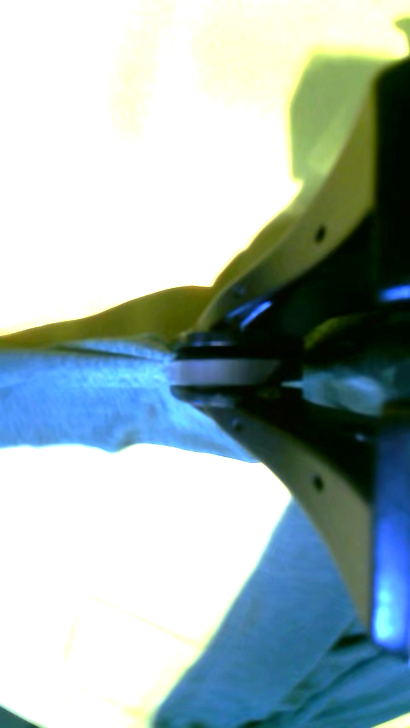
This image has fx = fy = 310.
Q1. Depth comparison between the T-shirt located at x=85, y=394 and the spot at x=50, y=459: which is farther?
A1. spot at x=50, y=459

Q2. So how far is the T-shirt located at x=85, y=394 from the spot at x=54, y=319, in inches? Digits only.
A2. 2.0

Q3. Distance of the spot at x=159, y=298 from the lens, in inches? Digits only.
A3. 6.6

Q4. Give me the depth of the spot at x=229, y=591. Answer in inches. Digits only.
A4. 8.7

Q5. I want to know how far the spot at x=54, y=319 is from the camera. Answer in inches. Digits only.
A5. 7.3

